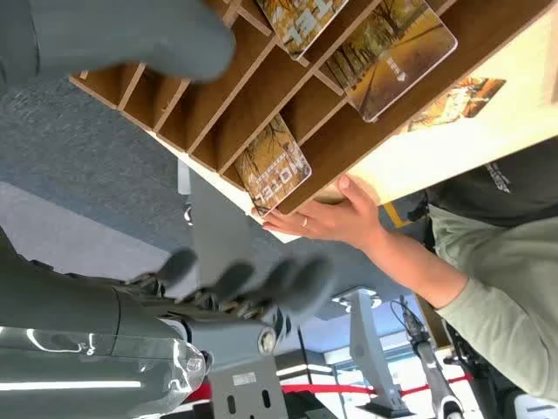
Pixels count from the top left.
Point to a card.
column 273, row 162

the camera and pixel column 237, row 177 less than 0.12m apart? Answer yes or no.
no

